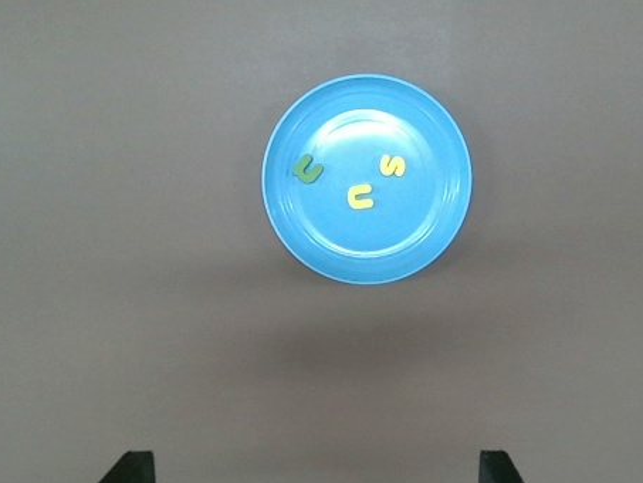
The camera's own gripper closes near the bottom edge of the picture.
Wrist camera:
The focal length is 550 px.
How far do I need to slide sideways to line up with the blue plate at (366, 174)?
1: left: 2.3 cm 2: right: 2.3 cm
Answer: 2
how far till the fingertips are even with the blue plate at (366, 174)
1: 38.2 cm 2: 75.4 cm 3: 148.7 cm 4: 19.4 cm
Answer: 1
